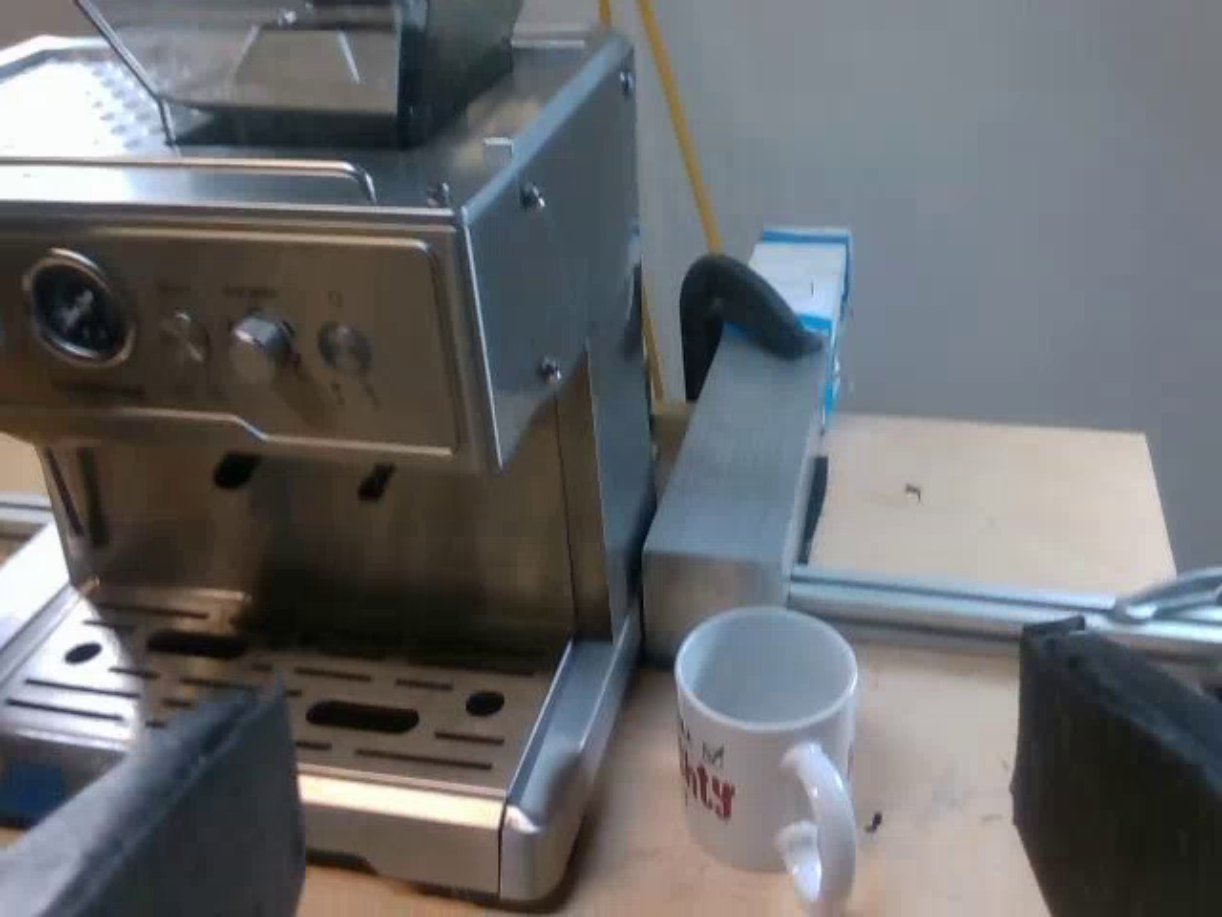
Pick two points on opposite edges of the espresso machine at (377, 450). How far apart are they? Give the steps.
True size ≈ 32.4 cm
Opposite edges: (39, 450), (650, 450)
Apparent size = 650 - 39 = 611 px
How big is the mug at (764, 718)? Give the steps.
True size ≈ 11.8 cm
Opposite edges: (762, 869), (767, 609)
Apparent size = √((767 - 762)² + (869 - 609)²) = 260 px
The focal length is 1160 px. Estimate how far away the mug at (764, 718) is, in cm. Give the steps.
Depth = focal length · true size / apparent size = 1160 · 11.8 / 260 = 52.6 cm
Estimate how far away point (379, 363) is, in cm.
41.1
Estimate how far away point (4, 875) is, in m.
0.071
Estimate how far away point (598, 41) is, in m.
0.547
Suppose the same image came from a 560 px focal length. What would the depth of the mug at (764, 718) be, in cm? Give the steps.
Depth = focal length · true size / apparent size = 560 · 11.8 / 260 = 25.4 cm
